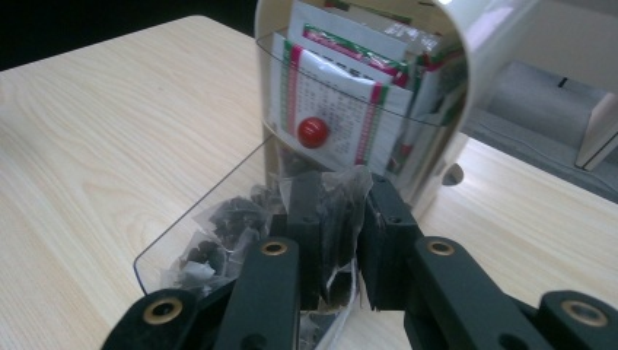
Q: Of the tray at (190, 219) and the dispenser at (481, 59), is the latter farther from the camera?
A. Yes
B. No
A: B.
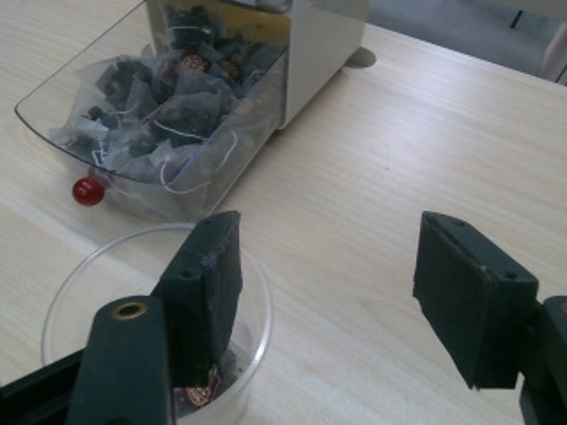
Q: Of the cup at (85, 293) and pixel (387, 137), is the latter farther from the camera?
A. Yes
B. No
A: A.
